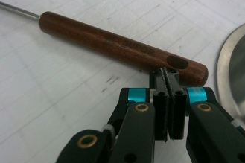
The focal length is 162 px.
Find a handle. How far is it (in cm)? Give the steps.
Pixel: (118, 47)
Endpoints: (119, 60), (126, 38)
Span in pixels = sqrt((126 - 119)^2 + (60 - 38)^2) = 23 px
Actual span ≈ 1.7 cm
Depth = focal length * actual span / span in pixels = 162 * 1.7 / 23 = 12.0 cm
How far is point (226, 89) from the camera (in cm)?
11.2
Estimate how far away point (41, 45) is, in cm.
12.7
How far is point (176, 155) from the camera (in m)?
0.10
